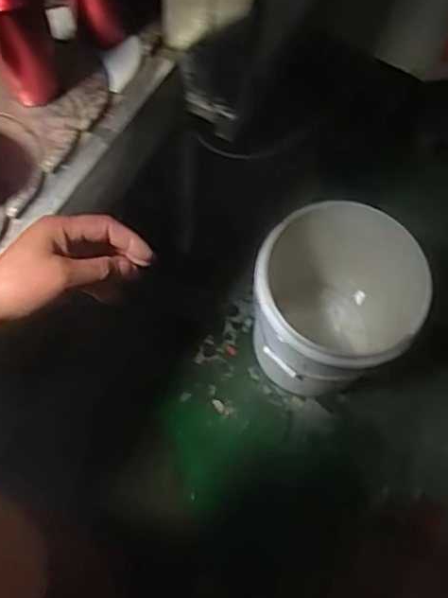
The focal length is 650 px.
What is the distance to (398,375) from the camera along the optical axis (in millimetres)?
1462

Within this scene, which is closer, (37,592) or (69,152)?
(37,592)

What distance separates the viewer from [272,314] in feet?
3.613

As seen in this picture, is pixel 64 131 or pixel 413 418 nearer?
pixel 64 131

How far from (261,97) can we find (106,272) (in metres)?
0.867

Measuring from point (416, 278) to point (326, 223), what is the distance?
0.633 feet

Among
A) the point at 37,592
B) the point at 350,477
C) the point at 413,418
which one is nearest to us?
the point at 37,592

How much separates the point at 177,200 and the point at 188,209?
0.032 m

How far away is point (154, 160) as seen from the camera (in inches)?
51.03

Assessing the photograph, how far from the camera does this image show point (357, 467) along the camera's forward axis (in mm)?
1300

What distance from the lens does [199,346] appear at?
1.446 metres

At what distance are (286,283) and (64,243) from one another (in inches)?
41.21

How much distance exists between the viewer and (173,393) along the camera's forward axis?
1.439 m

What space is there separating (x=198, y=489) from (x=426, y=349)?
1.984 ft

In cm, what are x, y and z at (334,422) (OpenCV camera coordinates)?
(23.5, 26.3, 138.3)

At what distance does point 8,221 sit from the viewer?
0.778 meters

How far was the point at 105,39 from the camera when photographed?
86.9 centimetres

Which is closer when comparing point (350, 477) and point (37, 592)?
point (37, 592)

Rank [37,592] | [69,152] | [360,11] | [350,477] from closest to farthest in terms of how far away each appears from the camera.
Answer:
[37,592]
[69,152]
[360,11]
[350,477]

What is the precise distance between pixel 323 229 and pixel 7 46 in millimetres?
648

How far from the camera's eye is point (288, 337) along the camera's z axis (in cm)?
109.9

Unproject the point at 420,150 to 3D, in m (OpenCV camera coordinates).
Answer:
(0.466, -0.351, 1.520)

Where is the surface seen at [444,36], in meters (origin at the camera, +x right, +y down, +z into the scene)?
(0.329, -0.391, 0.950)
